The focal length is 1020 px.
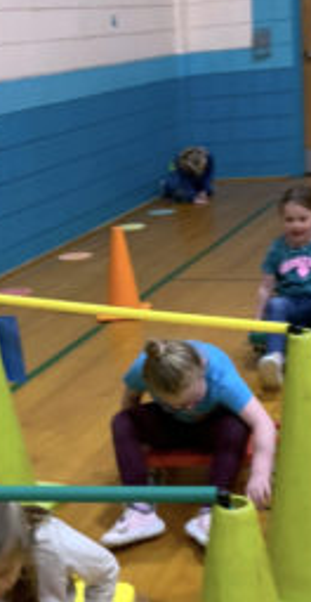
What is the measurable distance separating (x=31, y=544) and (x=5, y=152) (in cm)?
480

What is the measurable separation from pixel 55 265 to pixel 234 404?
400 centimetres

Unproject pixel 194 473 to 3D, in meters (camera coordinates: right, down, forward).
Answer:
(0.12, 0.52, 3.05)

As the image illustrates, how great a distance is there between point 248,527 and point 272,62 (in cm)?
802

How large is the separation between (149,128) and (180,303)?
11.9ft

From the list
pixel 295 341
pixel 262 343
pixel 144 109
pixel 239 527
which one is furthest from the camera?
pixel 144 109

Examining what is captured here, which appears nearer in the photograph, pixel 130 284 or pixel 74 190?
pixel 130 284

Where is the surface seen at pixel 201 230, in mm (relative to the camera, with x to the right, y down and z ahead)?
(324, -493, 7276)

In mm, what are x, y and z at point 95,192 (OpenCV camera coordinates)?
(-447, -796, 7645)

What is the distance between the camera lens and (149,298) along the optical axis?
17.8ft

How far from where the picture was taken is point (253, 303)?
16.9ft

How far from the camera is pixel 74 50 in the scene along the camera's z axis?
7.27 m

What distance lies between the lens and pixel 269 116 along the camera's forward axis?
9183 millimetres

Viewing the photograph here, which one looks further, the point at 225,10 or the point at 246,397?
the point at 225,10

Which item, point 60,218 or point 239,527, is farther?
point 60,218

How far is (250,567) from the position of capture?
1.48 meters

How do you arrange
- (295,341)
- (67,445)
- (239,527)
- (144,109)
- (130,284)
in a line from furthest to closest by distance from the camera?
1. (144,109)
2. (130,284)
3. (67,445)
4. (295,341)
5. (239,527)

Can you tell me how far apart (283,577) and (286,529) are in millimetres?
108

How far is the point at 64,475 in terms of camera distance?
319 centimetres

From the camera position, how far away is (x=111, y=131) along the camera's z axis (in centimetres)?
786

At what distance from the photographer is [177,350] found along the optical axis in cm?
249

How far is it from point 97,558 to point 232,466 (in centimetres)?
86

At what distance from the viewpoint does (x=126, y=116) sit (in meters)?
8.12
